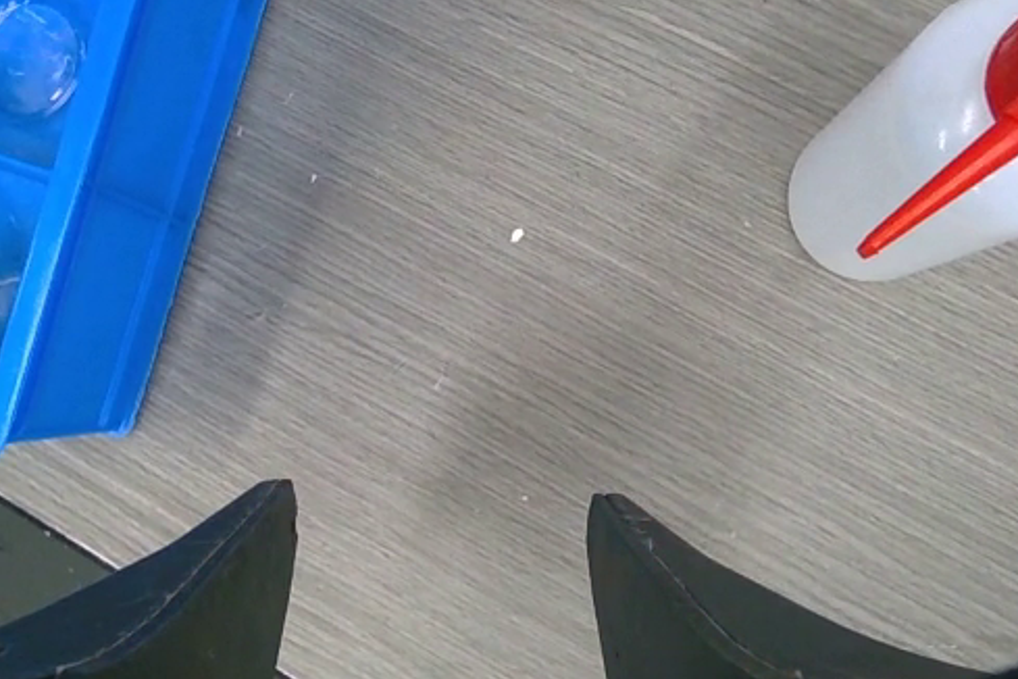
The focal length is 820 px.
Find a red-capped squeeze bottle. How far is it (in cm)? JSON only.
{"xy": [975, 146], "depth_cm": 15.3}
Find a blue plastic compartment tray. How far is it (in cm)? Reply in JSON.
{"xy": [100, 188], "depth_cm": 24.8}
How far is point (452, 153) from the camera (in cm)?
30.3
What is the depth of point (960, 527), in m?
0.285
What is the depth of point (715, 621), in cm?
8.6
